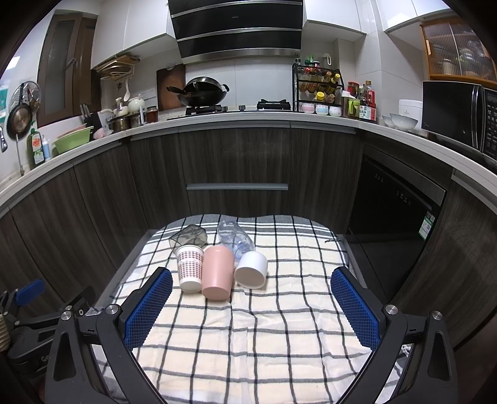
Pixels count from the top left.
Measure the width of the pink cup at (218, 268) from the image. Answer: 0.065 m
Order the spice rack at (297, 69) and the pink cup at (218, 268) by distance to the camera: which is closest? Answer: the pink cup
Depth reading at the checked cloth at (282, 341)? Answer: 0.290 m
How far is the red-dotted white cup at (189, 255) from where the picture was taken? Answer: 0.409 m
